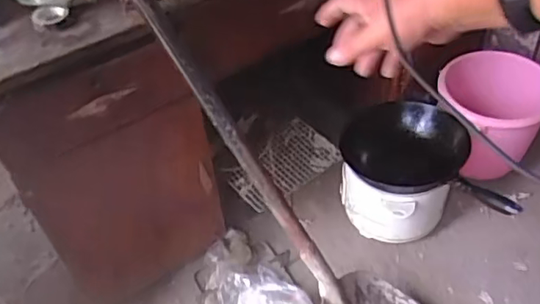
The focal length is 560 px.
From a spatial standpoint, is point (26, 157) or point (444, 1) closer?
point (444, 1)

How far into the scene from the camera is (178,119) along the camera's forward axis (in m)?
1.085

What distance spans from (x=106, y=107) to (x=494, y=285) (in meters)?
0.929

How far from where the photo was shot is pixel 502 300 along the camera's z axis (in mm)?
1223

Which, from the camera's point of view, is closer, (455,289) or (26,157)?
(26,157)

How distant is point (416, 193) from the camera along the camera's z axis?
46.40 inches

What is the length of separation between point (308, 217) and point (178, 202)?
33.9cm

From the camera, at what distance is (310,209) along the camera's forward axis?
1.384 m

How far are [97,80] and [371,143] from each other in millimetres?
582

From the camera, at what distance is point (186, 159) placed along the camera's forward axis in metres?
1.177

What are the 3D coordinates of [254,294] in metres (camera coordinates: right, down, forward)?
(-0.031, 0.320, 1.217)

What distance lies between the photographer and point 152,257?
1285mm

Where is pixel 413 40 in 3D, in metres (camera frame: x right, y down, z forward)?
(0.137, -0.102, 0.533)

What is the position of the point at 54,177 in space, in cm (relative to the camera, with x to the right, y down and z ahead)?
(-37.0, 4.9, 100.6)

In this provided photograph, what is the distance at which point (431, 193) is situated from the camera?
1183 millimetres

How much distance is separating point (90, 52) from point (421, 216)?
748 millimetres

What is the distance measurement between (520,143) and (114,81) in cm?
91.6

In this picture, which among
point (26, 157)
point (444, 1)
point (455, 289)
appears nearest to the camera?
point (444, 1)

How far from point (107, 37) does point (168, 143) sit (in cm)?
28.4

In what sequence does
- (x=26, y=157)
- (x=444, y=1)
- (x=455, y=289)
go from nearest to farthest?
1. (x=444, y=1)
2. (x=26, y=157)
3. (x=455, y=289)

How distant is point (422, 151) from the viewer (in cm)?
121.1

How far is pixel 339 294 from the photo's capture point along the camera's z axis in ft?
3.634
